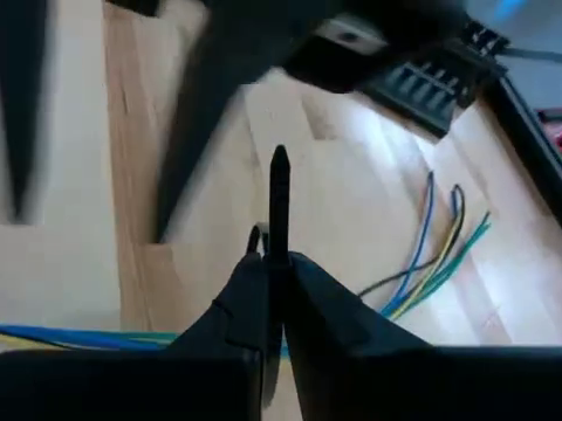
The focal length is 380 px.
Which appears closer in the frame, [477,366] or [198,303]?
[477,366]

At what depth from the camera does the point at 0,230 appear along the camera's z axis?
0.581 feet

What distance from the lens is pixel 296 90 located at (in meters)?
0.290

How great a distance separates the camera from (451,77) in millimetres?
337

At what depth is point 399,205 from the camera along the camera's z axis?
272 millimetres

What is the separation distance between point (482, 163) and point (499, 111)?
0.065m

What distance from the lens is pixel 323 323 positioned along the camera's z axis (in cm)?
6.7

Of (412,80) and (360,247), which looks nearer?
(360,247)

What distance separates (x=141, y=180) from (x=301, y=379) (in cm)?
16.7

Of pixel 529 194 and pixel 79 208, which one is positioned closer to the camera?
pixel 79 208

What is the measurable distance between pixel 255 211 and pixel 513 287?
0.611 feet

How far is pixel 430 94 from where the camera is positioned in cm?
33.0

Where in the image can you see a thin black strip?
(279,200)

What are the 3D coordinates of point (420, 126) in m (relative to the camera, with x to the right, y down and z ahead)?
(0.112, -0.068, 0.317)

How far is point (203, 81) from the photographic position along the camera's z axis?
8.8cm

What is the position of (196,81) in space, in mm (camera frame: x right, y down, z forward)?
(-20, -30, 87)

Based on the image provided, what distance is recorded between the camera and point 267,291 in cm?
8.1

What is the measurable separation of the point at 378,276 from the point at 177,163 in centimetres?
18.2
